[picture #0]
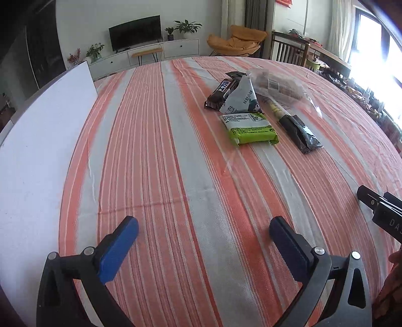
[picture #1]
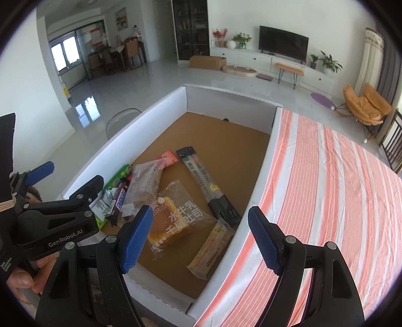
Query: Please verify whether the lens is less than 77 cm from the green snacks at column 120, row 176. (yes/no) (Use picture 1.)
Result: Yes.
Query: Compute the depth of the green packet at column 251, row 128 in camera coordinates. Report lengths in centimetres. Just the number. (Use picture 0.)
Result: 15.9
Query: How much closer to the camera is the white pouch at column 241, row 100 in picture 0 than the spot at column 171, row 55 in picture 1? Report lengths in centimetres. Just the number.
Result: 343.9
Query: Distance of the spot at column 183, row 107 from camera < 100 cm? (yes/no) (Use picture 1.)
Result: Yes.
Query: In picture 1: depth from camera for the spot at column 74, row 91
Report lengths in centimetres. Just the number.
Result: 284.6
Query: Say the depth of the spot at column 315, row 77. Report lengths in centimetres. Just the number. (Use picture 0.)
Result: 42.5
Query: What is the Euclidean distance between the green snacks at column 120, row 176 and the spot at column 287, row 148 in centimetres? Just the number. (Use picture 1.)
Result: 43.0
